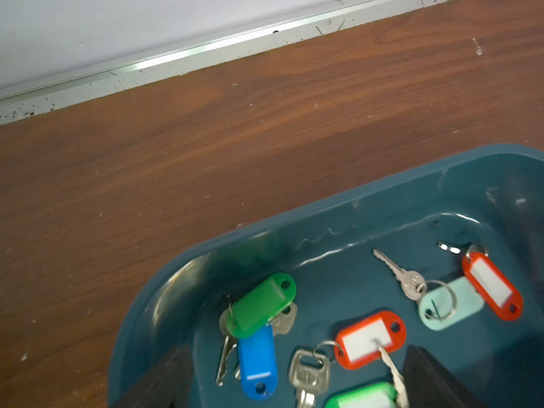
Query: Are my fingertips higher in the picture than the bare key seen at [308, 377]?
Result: Yes
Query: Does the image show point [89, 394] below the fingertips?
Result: Yes
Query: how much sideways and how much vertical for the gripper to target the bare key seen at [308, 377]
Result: 1.0 cm right and 7.3 cm down
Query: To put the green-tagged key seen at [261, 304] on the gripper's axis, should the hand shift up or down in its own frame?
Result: Down
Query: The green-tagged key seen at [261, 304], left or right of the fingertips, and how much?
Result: 1.9 cm left
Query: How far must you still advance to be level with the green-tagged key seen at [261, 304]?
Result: About 5.7 cm
